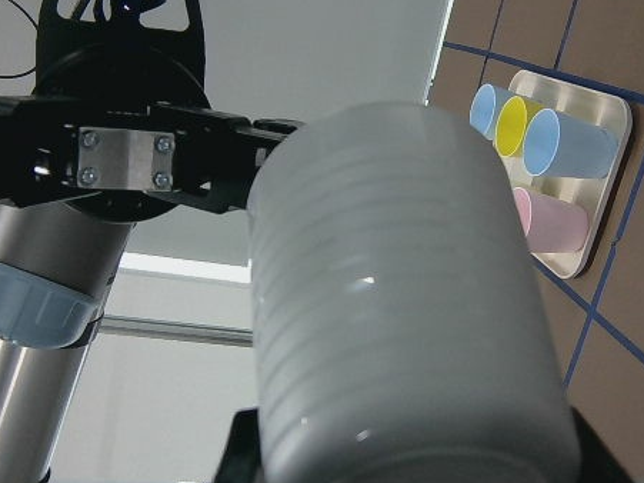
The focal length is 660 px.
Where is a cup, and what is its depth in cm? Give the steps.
Position in the image: (566, 147)
Endpoints: (525, 141), (618, 147)
Apparent span = sqrt((618 - 525)**2 + (147 - 141)**2) = 93 px
Actual span ~ 10.1 cm
Distance from the camera = focal length * actual span / apparent span = 660 * 10.1 / 93 = 71.7 cm
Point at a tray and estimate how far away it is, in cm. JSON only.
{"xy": [594, 107], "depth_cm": 79.5}
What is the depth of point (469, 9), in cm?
123.4
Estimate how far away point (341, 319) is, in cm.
11.4
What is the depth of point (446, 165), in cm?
13.3
